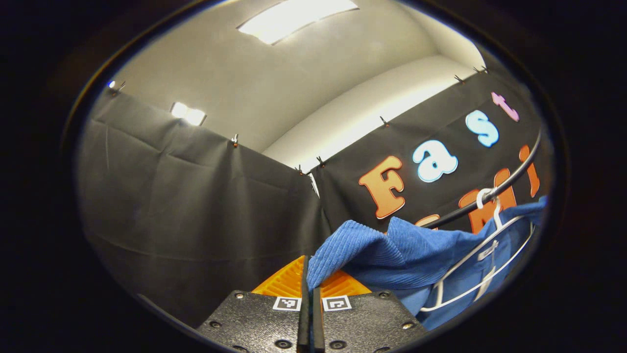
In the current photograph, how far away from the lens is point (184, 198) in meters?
0.375

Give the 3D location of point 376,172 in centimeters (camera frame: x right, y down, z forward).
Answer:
(35.7, -4.0, 81.7)

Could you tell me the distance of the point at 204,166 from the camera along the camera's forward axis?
0.502 metres

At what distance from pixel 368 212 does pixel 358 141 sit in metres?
0.503

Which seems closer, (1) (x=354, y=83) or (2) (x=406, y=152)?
(2) (x=406, y=152)

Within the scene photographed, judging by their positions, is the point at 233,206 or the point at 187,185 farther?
the point at 233,206

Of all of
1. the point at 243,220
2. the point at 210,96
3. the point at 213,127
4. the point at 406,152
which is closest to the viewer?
the point at 243,220

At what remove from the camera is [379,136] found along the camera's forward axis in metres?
0.864

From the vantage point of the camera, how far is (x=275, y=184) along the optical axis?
0.791 meters

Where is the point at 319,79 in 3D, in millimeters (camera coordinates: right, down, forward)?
(97, -1539, 1746)

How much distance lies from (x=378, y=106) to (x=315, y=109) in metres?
0.982

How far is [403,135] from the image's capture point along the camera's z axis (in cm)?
76.0

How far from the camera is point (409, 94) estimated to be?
4.374 feet

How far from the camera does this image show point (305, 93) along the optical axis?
1886 millimetres

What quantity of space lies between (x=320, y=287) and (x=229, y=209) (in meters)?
0.519

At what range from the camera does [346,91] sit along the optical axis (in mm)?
2015

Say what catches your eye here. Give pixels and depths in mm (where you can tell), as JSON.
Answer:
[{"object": "blue garment", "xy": [392, 252], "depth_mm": 115}, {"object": "white hanger", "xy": [482, 271]}]

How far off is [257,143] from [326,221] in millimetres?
1970
